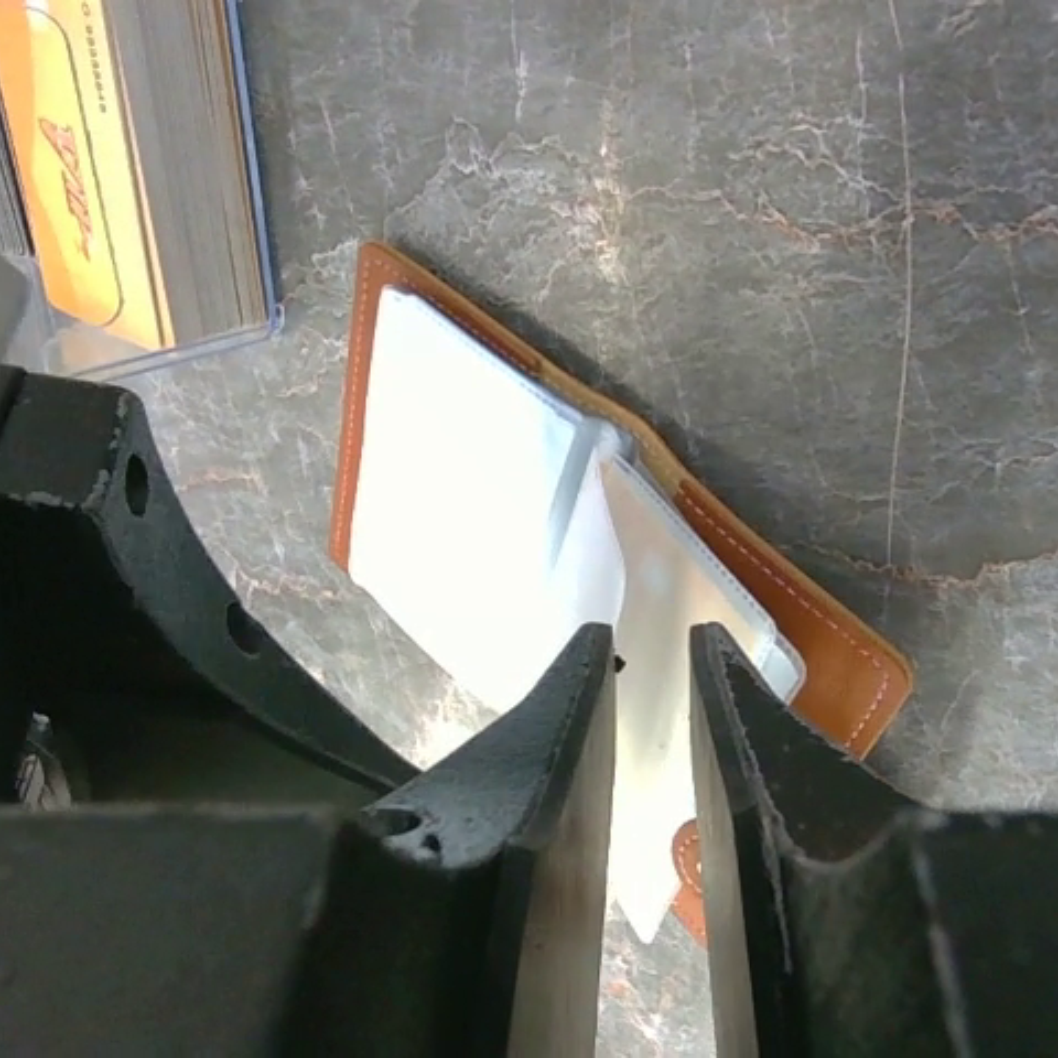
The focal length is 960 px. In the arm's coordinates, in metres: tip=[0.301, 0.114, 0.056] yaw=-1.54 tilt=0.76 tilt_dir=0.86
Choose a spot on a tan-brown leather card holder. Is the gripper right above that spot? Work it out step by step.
Tan-brown leather card holder: at (856, 684)
Going straight down, the gripper lands at: (787, 548)
Offset right in the picture ≈ 0.018 m
Offset up in the picture ≈ -0.022 m
Picture right, in the arm's axes = (cos(yaw), sin(yaw)) = (cos(-1.54), sin(-1.54)) = (0.031, -1.000)
Picture up, in the arm's axes = (-sin(yaw), cos(yaw)) = (1.000, 0.031)
Move = offset right · picture right + offset up · picture up = 0.018 · (0.031, -1.000) + (-0.022) · (1.000, 0.031) = (-0.021, -0.019) m
Target = tip + move = (0.301, 0.114) + (-0.021, -0.019) = (0.280, 0.095) m
Distance to move = √((-0.021)² + (-0.019)²) = 0.028 m
Lined up (within 0.02 m)? 0.028 ≥ 0.02, so no
